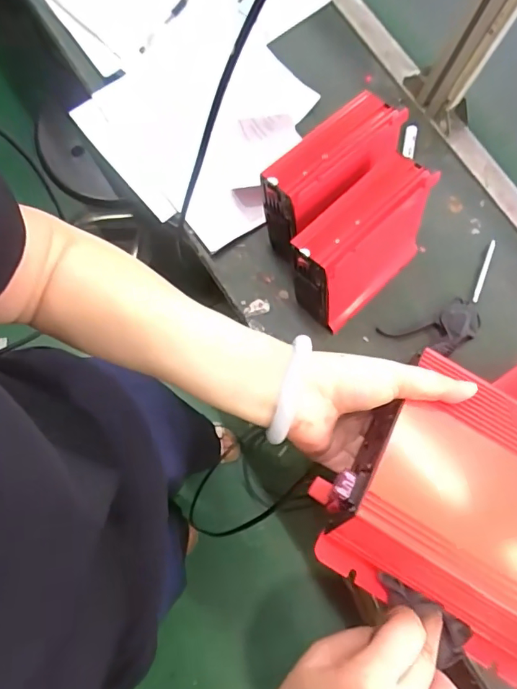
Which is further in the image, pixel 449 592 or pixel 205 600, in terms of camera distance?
pixel 205 600

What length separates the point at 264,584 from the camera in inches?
48.07

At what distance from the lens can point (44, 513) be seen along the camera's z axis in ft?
0.766

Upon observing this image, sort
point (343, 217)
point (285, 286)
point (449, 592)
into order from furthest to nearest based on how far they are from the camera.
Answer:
point (285, 286) > point (343, 217) > point (449, 592)

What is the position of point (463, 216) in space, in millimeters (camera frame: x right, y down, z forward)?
(287, -179, 696)

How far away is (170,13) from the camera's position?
72.4cm

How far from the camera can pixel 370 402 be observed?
1.087 feet

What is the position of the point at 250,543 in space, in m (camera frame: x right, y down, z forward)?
(-0.021, 0.495, 1.237)

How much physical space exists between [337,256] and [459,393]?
234mm

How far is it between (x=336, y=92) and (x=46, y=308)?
1.914 ft

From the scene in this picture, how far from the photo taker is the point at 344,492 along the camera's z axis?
31.2cm

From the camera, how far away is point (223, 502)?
50.15 inches

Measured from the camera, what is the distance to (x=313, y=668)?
0.294m

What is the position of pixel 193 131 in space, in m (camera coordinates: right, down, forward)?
(-0.099, -0.325, 0.758)

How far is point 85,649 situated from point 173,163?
678mm

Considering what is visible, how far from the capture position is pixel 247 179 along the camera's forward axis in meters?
0.758

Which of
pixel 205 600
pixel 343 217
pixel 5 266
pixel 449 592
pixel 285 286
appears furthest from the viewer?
pixel 205 600

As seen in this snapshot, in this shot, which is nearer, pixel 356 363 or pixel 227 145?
pixel 356 363

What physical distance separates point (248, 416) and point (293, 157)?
0.354 m

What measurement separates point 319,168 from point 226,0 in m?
0.397

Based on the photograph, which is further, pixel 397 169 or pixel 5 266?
pixel 397 169

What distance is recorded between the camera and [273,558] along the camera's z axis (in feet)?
4.015

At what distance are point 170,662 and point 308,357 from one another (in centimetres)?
118.9
